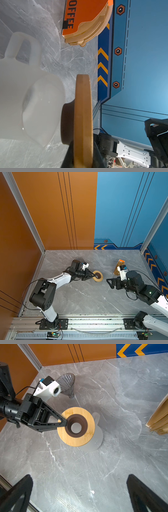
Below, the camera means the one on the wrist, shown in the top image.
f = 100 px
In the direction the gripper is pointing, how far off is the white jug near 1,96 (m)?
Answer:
0.030
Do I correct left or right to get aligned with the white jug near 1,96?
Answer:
left
